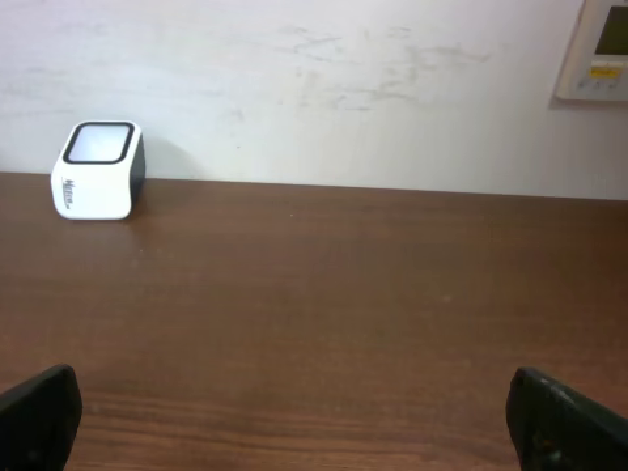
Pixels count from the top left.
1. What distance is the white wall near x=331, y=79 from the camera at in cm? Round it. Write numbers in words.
Fifty-seven centimetres.
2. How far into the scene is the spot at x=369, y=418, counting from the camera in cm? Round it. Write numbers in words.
Twenty-nine centimetres.
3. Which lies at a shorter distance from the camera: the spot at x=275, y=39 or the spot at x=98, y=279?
The spot at x=98, y=279.
